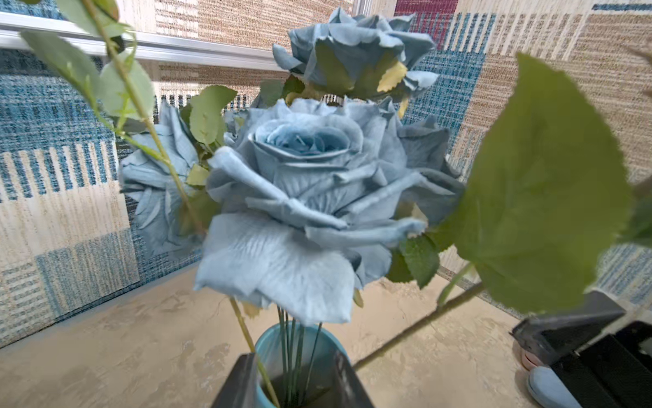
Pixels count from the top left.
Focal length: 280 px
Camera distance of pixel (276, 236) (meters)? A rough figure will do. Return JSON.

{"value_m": 0.10}

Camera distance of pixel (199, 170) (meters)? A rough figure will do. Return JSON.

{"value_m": 0.18}

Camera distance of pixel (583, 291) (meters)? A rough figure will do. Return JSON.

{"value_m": 0.10}

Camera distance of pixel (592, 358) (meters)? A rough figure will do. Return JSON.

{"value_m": 0.24}

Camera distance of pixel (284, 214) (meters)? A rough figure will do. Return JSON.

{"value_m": 0.10}

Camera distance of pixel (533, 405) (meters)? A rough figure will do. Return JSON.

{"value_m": 0.45}

